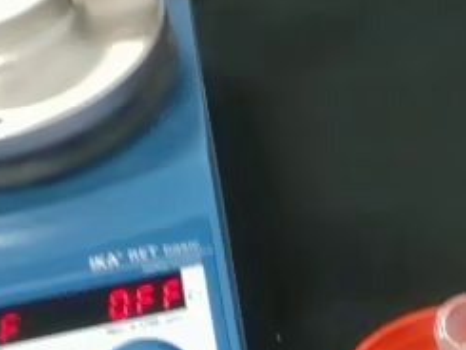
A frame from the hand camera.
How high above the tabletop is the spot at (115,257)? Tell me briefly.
Its height is 49 mm.
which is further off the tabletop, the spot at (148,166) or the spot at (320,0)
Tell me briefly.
It's the spot at (148,166).
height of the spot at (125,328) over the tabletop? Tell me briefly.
Its height is 41 mm.
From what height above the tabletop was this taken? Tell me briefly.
It's 385 mm up.
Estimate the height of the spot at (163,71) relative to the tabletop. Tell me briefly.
It's 67 mm up.
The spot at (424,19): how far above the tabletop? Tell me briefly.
Its height is 0 mm.
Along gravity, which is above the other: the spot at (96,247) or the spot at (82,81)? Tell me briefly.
It's the spot at (82,81).
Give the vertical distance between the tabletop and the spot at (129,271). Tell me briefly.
It's 47 mm up.
